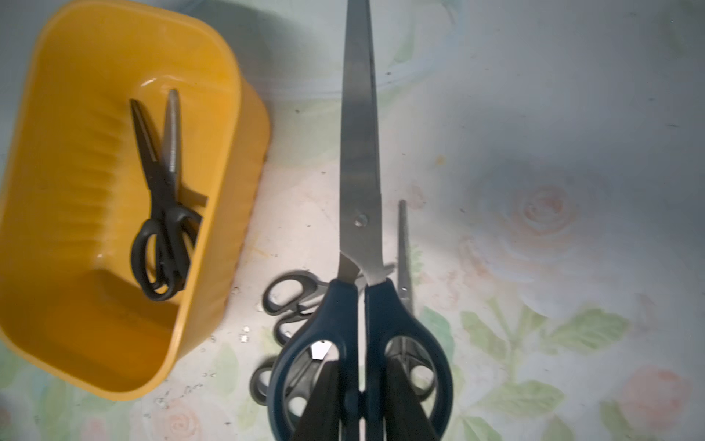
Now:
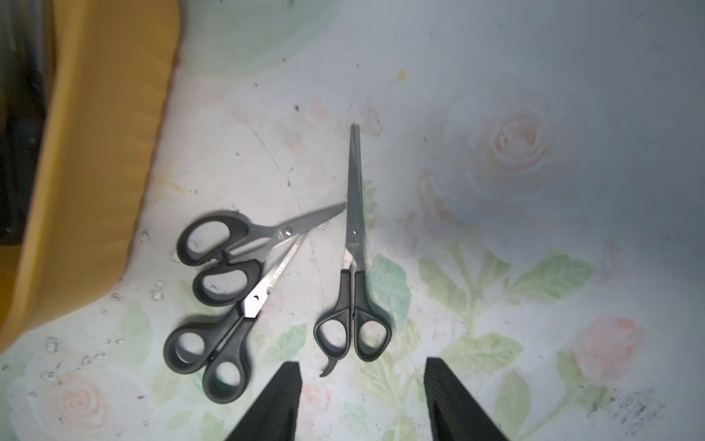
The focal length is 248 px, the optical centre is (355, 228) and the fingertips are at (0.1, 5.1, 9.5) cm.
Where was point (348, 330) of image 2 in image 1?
[401, 373]
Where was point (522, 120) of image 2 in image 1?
[547, 192]
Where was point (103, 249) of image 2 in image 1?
[212, 306]
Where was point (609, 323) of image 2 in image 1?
[651, 375]
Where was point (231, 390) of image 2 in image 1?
[301, 421]
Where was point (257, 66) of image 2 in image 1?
[324, 158]
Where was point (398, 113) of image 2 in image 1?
[438, 190]
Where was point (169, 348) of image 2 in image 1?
[253, 383]
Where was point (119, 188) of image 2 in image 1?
[224, 260]
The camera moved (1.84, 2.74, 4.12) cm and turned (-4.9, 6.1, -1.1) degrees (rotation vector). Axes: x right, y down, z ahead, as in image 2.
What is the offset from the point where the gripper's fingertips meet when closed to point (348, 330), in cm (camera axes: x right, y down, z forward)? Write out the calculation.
Same point in image 1: (401, 373)
Lens distortion: small
With the camera's turn undone = (401, 373) rotated by (4.9, -6.1, 1.1) degrees = (370, 345)
Parallax in x = 370 - 348 = 22 px
Pixels from centre = 370 - 355 = 15 px
Depth = (focal length * move right - pixels from centre * move ahead) / parallax = (248 * 1.84 - 15 * 4.12) / 22 = (456.32 - 61.8) / 22 = 394.52 / 22 = 17.9 cm
Right of the camera: about -0.5 cm
Down from the camera: about 6.8 cm
From the fingertips = (right, down, depth) - fingertips = (-0.5, 6.8, 17.9) - (0.1, 5.1, 9.5) = (-0.6, 1.7, 8.4) cm
Between the fingers? no
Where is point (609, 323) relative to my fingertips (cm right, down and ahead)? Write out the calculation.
Same point in image 1: (651, 375)
Lens distortion: small
With the camera's turn undone = (651, 375) rotated by (4.9, -6.1, 1.1) degrees = (582, 339)
Parallax in x = 582 - 609 = -27 px
Pixels from centre = 582 - 355 = 227 px
Depth = (focal length * move right - pixels from centre * move ahead) / parallax = (248 * 1.84 - 227 * 4.12) / (-27) = (456.32 - 935.24) / (-27) = -478.92 / (-27) = 17.7 cm
Right of the camera: about 18.2 cm
Down from the camera: about 6.3 cm
From the fingertips = (right, down, depth) - fingertips = (18.2, 6.3, 17.7) - (0.1, 5.1, 9.5) = (18.1, 1.2, 8.2) cm
Between the fingers? no
